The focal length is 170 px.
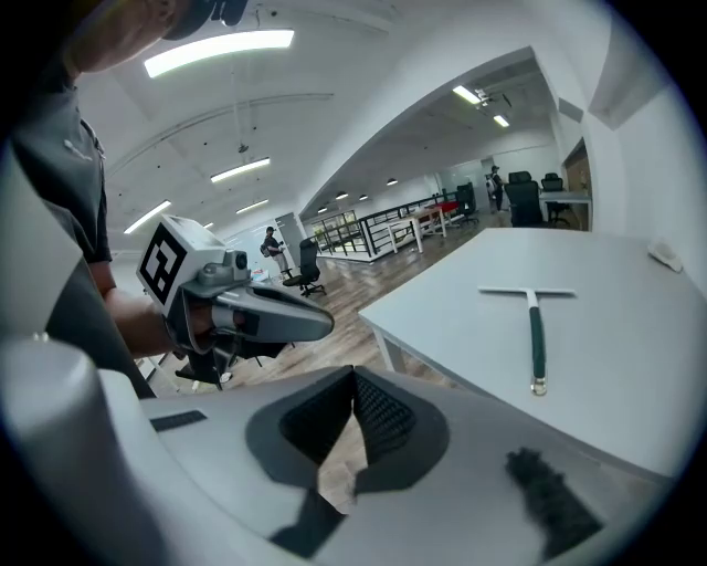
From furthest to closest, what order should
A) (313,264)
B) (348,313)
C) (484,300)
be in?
(313,264)
(348,313)
(484,300)

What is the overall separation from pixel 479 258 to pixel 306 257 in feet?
8.817

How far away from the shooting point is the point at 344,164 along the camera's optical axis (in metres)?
2.845

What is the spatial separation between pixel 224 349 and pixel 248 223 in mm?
6259

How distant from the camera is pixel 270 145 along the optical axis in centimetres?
301.5

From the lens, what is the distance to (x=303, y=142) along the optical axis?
130.59 inches

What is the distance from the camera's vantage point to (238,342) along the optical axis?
0.156 meters

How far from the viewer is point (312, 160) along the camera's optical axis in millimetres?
3775

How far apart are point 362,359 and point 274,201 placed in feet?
18.522

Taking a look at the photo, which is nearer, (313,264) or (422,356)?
(422,356)

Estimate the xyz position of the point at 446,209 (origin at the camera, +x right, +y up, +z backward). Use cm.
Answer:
(219.7, 181.1, -357.6)

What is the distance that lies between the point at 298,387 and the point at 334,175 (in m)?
4.061

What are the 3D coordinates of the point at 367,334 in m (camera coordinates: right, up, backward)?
(0.109, -0.503, -1.623)

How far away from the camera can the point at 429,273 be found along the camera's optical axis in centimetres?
58.6

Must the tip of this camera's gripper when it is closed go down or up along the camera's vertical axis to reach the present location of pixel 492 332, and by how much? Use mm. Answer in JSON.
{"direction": "down", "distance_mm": 38}

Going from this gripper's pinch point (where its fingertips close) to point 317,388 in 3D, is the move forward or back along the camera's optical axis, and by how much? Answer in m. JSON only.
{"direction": "back", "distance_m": 0.031}

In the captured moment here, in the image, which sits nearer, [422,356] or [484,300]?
[422,356]

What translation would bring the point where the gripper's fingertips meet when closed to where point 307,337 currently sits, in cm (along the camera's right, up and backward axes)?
(-3.9, 0.2, -4.5)

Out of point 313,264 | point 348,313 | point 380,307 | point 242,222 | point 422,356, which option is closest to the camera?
point 422,356

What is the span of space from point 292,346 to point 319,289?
147.8 cm

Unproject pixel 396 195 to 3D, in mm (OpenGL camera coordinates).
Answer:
(1265, 2837, -4890)

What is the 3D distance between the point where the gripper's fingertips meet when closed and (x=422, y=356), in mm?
249

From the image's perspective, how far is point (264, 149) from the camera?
10.179 ft

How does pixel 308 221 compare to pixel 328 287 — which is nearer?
pixel 328 287

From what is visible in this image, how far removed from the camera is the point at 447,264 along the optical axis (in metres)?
0.595

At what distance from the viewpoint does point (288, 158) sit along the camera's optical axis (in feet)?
12.728

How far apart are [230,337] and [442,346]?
1.092 feet
